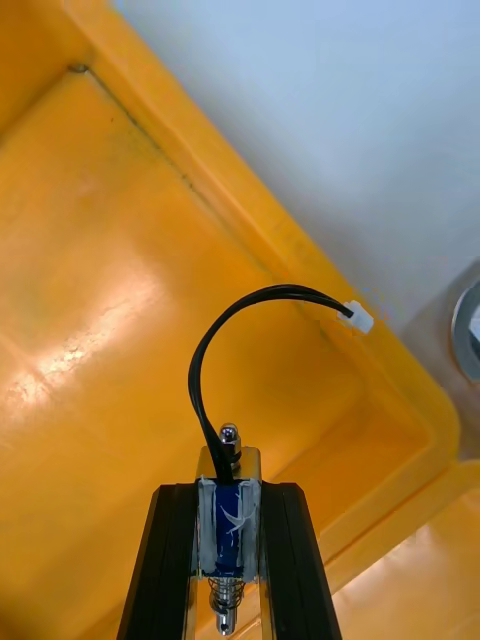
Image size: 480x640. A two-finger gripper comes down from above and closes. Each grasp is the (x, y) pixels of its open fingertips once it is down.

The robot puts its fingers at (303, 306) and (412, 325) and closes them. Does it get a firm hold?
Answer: No

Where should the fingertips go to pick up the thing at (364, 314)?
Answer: [[338, 336], [364, 288]]

